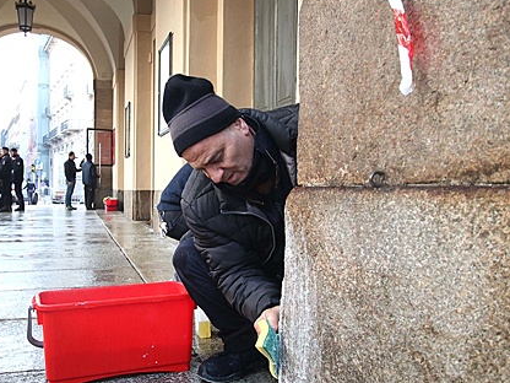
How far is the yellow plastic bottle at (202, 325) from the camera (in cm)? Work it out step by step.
Edge pixels: (199, 307), (200, 338)
Real size ≈ 16.9 cm
Size in the image = sqrt((200 - 199)^2 + (338 - 307)^2) = 31 px
Focal length ≈ 520 px
Distance = focal length * real size / size in the image = 520 * 16.9 / 31 = 283.5 cm
